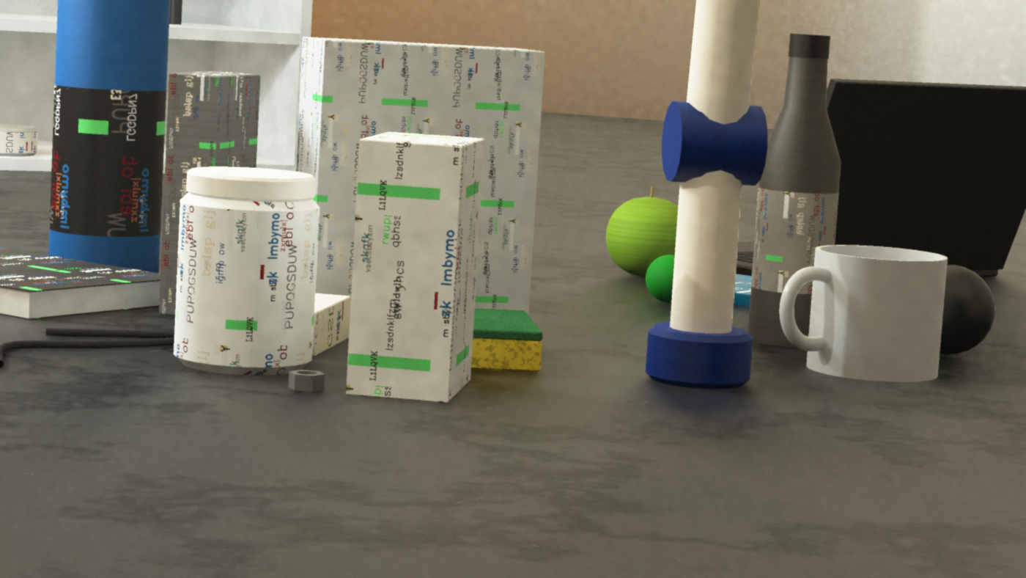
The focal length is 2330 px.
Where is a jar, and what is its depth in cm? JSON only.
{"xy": [246, 271], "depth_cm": 144.7}
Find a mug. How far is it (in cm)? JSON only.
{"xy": [871, 312], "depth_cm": 159.0}
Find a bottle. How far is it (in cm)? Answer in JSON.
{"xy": [794, 192], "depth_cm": 172.0}
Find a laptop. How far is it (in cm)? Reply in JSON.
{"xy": [928, 169], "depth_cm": 218.3}
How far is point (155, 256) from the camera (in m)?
1.864
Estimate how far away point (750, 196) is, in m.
3.155
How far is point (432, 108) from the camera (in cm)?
168.0
